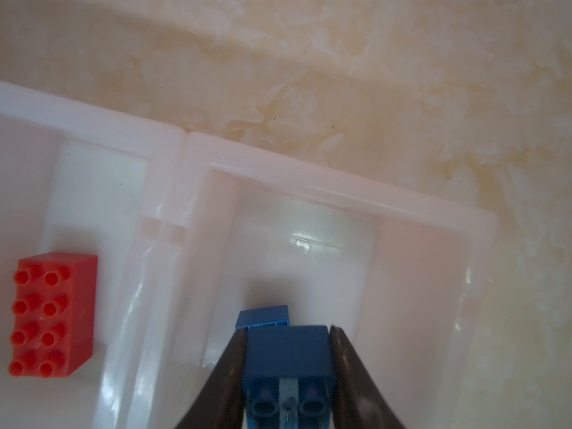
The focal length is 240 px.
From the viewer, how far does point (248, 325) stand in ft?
0.466

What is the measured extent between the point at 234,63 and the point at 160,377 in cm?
16.7

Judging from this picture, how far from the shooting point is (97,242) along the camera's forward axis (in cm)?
16.0

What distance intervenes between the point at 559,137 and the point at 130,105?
30.2 centimetres

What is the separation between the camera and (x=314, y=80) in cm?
16.3

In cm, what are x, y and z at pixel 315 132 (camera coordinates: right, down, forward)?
(2.1, -5.4, 16.4)

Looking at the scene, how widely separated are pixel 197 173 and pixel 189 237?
0.022 m

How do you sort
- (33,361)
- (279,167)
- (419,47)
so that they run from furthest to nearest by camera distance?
1. (419,47)
2. (33,361)
3. (279,167)

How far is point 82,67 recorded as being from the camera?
15.7 centimetres

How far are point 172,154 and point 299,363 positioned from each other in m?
0.078

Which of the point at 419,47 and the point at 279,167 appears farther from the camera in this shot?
the point at 419,47

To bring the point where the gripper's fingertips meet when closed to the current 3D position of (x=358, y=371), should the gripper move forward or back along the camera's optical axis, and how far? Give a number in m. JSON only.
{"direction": "back", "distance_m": 0.025}

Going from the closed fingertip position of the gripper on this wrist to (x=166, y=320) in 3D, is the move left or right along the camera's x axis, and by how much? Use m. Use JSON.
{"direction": "left", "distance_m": 0.042}

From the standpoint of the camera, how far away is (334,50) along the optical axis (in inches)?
6.39

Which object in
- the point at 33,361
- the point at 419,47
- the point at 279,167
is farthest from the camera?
the point at 419,47

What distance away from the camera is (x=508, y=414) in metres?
0.178

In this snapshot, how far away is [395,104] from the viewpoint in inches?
6.51

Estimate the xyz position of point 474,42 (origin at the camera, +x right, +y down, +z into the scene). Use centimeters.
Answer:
(13.4, -11.5, 16.5)

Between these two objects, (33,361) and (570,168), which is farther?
(570,168)

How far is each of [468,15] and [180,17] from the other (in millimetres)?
201

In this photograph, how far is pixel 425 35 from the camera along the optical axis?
0.539ft

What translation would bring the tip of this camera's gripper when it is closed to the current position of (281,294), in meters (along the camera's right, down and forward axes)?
(-0.002, 0.003, 0.070)

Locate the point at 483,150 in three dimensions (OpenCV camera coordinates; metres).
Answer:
(0.140, -0.043, 0.169)

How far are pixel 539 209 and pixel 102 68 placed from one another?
1.043ft

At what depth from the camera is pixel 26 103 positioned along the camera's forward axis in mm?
83

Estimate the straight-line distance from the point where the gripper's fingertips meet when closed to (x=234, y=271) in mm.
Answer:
76
